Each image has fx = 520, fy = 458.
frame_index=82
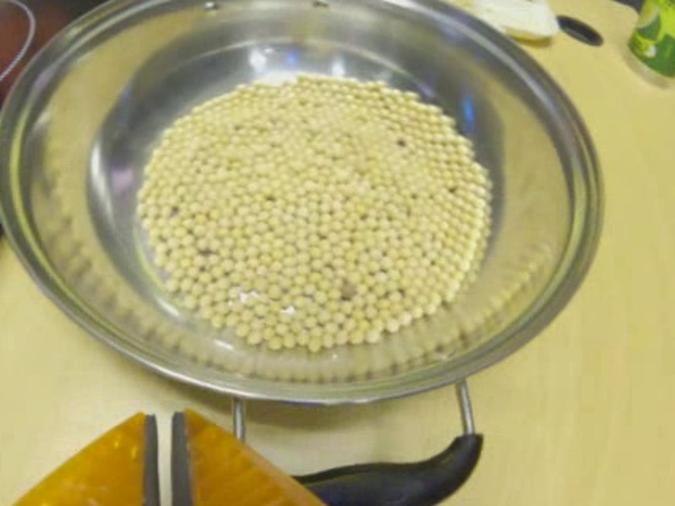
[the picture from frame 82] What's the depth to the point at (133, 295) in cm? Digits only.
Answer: 20.2
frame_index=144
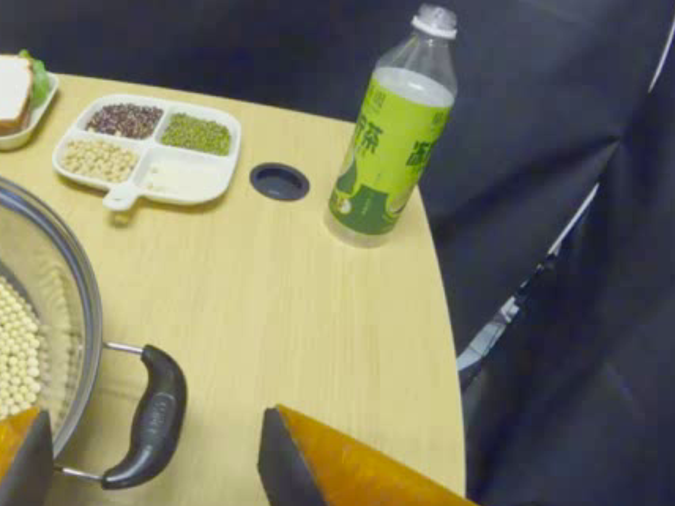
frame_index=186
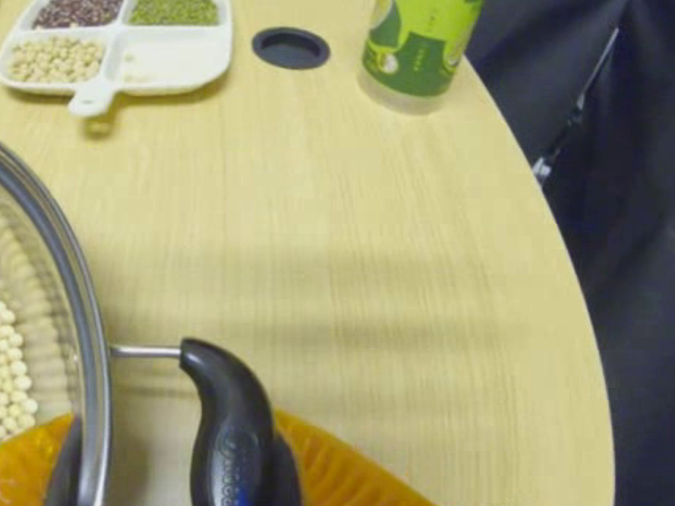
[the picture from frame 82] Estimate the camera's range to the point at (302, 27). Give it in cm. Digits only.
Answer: 29.9
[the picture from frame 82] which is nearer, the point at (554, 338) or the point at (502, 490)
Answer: point at (502, 490)
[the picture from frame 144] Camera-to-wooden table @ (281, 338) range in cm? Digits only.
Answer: 33.5
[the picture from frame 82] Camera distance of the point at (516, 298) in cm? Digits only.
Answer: 20.9
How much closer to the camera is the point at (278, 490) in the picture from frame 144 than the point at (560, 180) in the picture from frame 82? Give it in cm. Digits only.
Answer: 11.5
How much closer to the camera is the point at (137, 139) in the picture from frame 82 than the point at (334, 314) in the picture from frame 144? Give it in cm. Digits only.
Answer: 10.7
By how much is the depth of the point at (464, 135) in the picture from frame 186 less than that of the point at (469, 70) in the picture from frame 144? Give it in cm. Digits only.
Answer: 35.2
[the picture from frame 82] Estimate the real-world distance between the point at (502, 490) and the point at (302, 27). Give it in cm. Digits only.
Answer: 31.4
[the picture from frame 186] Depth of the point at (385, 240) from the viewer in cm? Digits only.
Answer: 25.8
